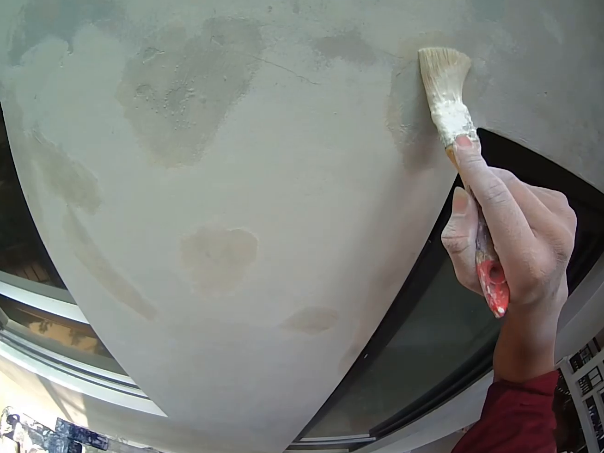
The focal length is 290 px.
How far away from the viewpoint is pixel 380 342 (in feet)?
1.688

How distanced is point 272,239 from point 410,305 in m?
0.291

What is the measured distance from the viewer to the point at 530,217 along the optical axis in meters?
0.118

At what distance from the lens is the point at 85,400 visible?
78.4cm

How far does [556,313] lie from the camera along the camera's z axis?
15.6 centimetres

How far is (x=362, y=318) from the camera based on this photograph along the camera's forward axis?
346 millimetres

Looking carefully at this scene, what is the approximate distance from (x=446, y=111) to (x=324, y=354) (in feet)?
1.200

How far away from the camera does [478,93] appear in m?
0.174

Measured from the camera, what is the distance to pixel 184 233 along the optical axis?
0.818 ft

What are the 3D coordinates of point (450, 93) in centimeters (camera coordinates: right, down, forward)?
(10.4, -9.5, 16.6)

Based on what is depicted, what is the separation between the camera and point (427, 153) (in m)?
0.210

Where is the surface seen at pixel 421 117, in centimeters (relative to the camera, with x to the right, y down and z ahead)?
(9.0, -8.3, 19.2)

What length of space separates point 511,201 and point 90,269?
41.1cm

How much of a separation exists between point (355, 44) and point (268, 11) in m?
0.062

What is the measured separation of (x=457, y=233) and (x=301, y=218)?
0.135 m

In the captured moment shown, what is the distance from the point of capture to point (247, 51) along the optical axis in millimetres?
162

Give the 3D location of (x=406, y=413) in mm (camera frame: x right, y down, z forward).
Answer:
(492, 876, 1062)

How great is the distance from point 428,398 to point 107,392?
49.51 inches
